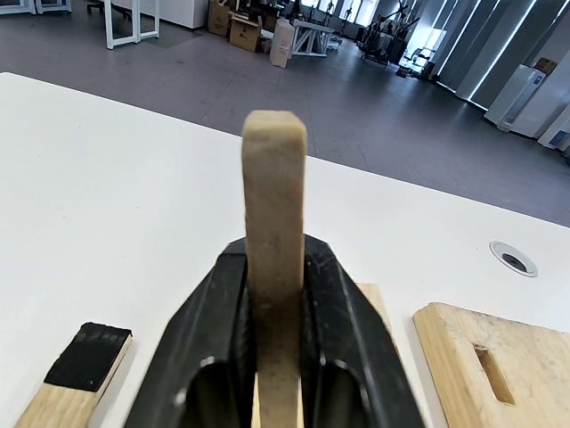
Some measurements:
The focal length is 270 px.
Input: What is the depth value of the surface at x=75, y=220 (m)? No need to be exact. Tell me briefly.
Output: Maybe 0.21 m.
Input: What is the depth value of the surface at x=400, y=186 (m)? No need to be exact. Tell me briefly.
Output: Maybe 0.40 m.
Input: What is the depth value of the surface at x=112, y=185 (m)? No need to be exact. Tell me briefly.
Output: Maybe 0.25 m.
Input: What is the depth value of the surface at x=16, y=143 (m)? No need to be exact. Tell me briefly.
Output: Maybe 0.25 m.
